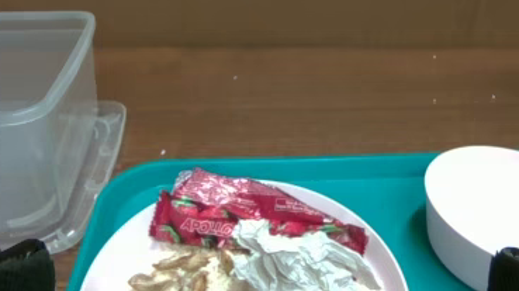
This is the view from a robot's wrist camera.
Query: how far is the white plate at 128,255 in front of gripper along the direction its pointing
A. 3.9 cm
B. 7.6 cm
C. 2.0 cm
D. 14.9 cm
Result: D
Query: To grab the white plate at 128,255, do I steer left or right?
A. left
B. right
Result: A
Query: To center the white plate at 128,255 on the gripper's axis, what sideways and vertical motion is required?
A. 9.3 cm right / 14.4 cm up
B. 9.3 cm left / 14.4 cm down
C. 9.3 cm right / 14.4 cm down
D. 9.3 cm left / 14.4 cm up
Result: B
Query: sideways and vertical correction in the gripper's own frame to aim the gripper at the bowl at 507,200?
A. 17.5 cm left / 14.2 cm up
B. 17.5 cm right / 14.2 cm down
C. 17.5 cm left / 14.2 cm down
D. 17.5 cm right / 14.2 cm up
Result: B
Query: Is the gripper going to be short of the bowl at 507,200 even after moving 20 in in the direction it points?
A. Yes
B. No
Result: B
